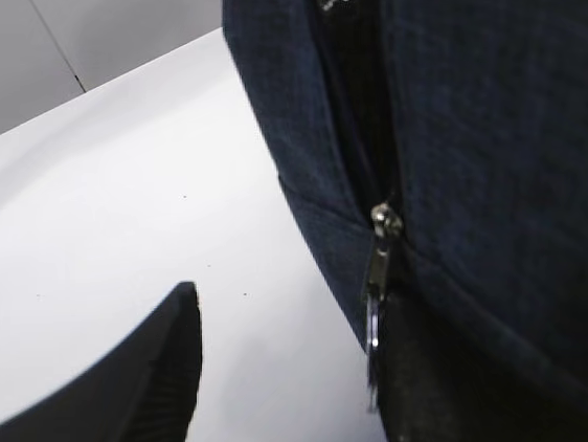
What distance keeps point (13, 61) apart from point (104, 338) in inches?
28.26

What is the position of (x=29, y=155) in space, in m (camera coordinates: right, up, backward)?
(-0.258, 0.064, -0.501)

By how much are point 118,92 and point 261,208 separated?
13.68 inches

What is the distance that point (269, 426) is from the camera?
190 millimetres

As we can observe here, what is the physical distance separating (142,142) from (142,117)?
59 mm

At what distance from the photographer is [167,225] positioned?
0.320 meters

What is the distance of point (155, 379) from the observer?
0.267 feet

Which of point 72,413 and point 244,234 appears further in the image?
point 244,234

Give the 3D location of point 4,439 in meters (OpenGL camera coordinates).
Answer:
(-0.035, -0.026, -0.063)

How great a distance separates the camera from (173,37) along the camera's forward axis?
96.2 cm

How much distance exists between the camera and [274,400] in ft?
0.648

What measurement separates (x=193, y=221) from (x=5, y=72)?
2.192 ft

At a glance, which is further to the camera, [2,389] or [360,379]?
[2,389]

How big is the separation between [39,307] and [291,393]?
0.580ft

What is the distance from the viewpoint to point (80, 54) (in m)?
0.879

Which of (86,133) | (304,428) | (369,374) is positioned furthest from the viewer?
(86,133)

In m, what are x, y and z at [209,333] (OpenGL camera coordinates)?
(-0.039, -0.051, -0.236)

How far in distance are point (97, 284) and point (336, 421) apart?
17.3 cm

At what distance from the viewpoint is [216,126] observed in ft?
1.365

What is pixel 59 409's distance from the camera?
71mm

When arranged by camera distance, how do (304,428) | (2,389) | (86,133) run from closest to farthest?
(304,428) → (2,389) → (86,133)

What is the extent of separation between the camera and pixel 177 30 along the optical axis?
963 mm

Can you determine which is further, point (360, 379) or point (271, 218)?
point (271, 218)
